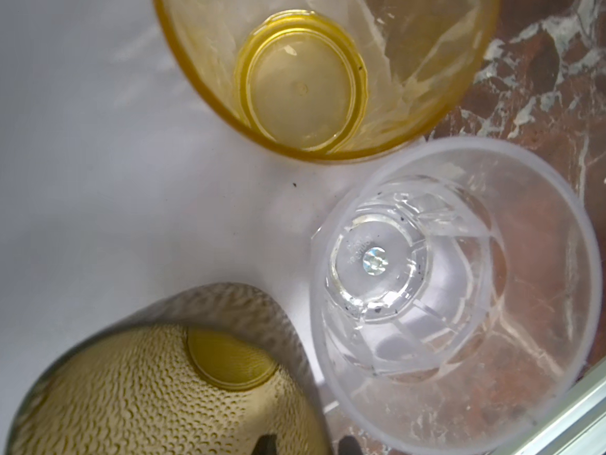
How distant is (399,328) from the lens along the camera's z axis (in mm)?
172

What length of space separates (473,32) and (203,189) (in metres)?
0.127

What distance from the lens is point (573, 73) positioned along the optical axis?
19.3 cm

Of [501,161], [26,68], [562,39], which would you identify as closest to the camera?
[501,161]

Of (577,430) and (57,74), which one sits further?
(577,430)

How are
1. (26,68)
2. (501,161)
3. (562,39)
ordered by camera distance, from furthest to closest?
(562,39) → (26,68) → (501,161)

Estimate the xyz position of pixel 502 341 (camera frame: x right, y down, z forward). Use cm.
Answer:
(7.3, 3.9, 12.3)

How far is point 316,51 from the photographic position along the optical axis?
6.92 inches

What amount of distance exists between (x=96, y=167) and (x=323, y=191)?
109 mm

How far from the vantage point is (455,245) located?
0.180m

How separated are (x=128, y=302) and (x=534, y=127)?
0.754ft

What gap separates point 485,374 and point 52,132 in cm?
20.7

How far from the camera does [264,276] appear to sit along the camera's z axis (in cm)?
17.9

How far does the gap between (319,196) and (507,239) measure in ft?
0.287

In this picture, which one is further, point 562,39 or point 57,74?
point 562,39

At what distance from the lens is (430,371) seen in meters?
0.132

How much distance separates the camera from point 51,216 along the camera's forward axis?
169 millimetres

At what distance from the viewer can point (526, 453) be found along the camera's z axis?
0.200m

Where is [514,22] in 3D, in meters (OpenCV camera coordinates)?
(0.110, -0.099, 0.189)

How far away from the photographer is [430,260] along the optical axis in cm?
18.1

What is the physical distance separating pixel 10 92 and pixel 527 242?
0.727 feet

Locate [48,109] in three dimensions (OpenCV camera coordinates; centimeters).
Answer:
(-11.6, -5.0, 16.7)
